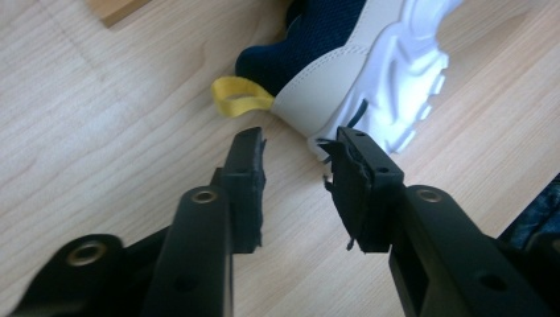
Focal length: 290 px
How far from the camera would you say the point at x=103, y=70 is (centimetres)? 19.4 cm
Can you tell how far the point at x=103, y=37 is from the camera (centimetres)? 19.6 cm
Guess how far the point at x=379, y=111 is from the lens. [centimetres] 14.8 cm
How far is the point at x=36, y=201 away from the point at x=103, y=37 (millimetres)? 117 mm
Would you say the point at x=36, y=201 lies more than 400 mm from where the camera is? no
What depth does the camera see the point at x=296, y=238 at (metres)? 0.204 m
